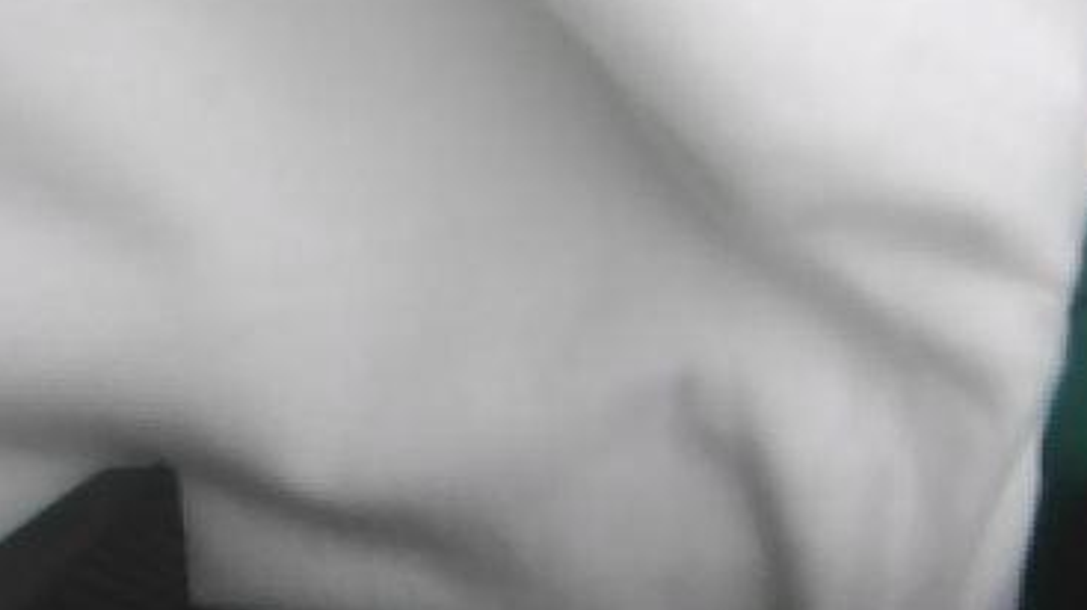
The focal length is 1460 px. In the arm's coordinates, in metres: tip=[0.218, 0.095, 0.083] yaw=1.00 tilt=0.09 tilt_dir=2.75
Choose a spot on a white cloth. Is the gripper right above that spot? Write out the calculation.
White cloth: at (463, 54)
Where the gripper would land: (625, 545)
Error right in the image ≈ -0.015 m
Error up in the image ≈ 0.043 m
Image right, in the arm's axes = (cos(yaw), sin(yaw)) = (cos(1.00), sin(1.00)) = (0.540, 0.841)
Image up, in the arm's axes = (-sin(yaw), cos(yaw)) = (-0.841, 0.540)
Move = error right × image right + error up × image up = -0.015 × (0.540, 0.841) + 0.043 × (-0.841, 0.540) = (-0.044, 0.011) m
New position = tip + move = (0.218, 0.095) + (-0.044, 0.011) = (0.174, 0.106) m
Length of the move = √((-0.044)² + 0.011²) = 0.045 m
Lined up (within 0.02 m)? 0.045 ≥ 0.02, so no
